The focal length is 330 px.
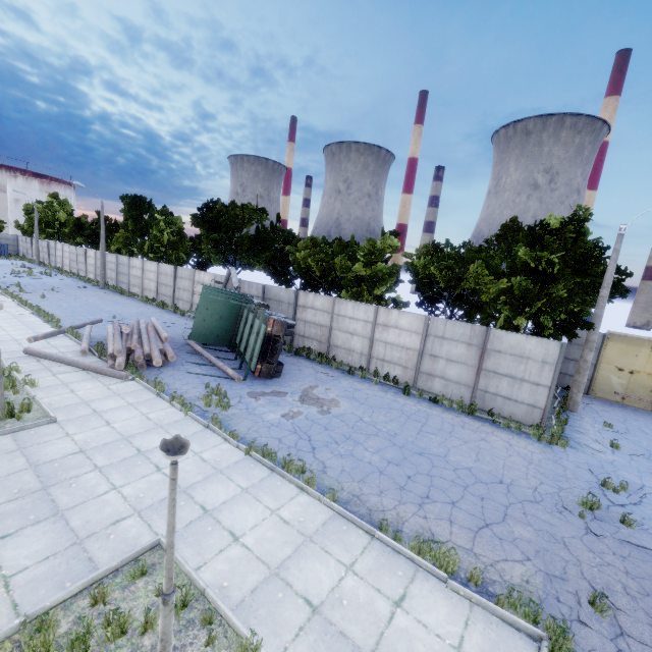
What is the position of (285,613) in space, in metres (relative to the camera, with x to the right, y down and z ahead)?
(-0.65, 4.61, 5.23)

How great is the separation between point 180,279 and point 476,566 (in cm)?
2870

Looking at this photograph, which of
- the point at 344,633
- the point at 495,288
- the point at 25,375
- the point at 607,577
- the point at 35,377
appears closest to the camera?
the point at 344,633

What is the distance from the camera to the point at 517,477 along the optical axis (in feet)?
32.4

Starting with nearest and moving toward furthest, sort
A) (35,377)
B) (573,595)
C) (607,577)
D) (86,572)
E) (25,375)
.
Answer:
(86,572)
(573,595)
(607,577)
(25,375)
(35,377)

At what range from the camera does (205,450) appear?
9.18m

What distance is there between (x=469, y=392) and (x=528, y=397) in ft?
7.64

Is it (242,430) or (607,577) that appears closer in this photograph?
(607,577)

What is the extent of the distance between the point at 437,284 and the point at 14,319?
25.4m

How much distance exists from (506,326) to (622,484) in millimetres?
7720

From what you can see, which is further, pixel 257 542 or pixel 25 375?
pixel 25 375

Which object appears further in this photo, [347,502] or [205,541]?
[347,502]

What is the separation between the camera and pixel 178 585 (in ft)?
16.2

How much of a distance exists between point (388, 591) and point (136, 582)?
170 inches

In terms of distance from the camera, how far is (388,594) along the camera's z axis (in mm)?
5758

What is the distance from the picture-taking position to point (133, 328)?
17.4m

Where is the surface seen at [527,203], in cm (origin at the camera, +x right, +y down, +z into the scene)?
(4675, -2852, 7575)

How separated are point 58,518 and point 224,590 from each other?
3.75m

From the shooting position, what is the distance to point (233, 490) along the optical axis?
307 inches

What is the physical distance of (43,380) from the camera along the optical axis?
39.8 ft

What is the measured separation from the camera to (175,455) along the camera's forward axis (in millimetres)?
3744

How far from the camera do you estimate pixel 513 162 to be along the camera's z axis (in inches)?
3066

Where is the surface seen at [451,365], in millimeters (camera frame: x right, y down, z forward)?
(5973, 1862, 15477)
